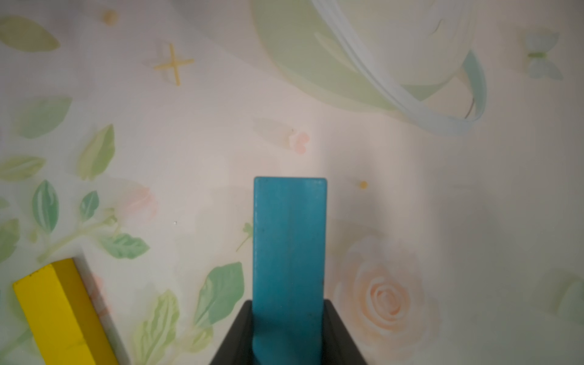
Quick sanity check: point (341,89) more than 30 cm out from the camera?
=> No
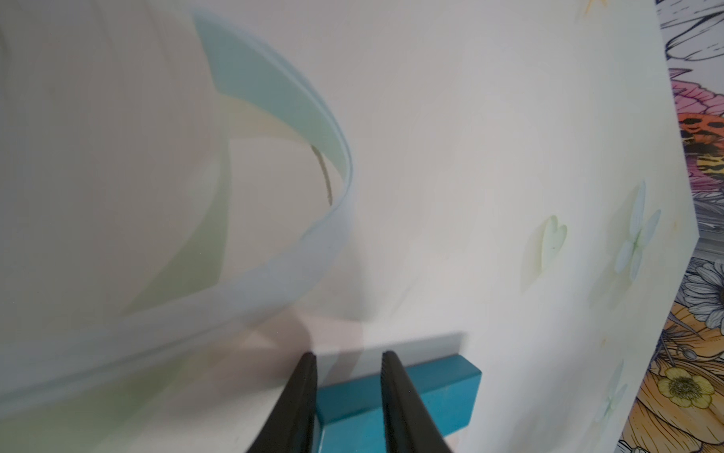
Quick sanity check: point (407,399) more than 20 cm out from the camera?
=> No
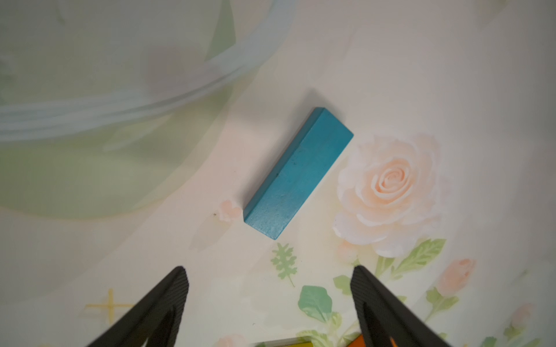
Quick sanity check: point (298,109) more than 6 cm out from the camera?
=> Yes
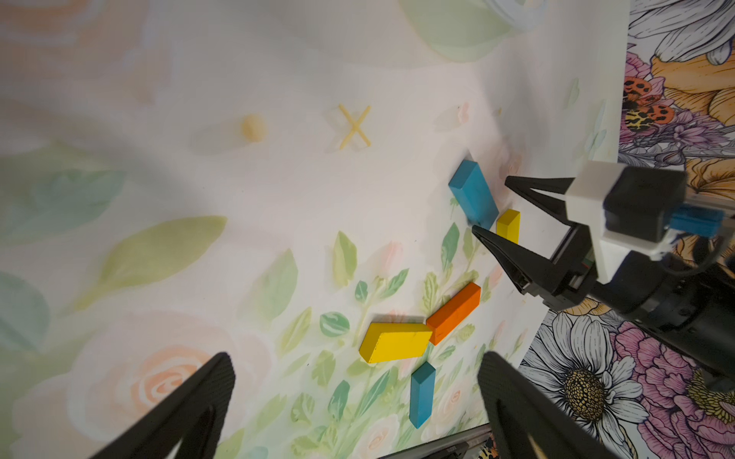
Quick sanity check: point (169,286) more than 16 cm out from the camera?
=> No
